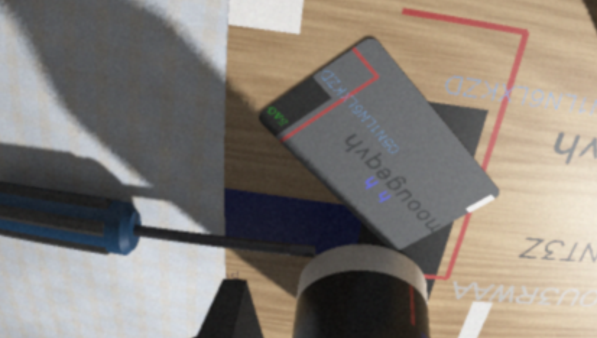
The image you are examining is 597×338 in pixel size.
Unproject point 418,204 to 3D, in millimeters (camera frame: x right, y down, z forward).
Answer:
(48, 14, 232)

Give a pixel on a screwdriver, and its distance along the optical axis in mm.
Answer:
(91, 223), 234 mm

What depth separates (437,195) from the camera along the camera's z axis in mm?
229

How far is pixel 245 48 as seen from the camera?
201 mm

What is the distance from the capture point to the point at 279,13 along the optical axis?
0.191 metres

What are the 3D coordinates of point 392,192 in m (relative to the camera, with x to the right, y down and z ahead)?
(0.037, 0.009, 0.230)

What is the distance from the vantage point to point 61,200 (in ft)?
0.784

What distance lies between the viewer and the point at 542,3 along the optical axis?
0.176 meters

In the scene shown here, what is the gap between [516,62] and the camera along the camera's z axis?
0.191m

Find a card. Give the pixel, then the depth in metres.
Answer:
(379, 146), 0.218 metres

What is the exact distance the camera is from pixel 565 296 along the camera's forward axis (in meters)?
0.260

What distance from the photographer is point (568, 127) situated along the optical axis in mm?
203
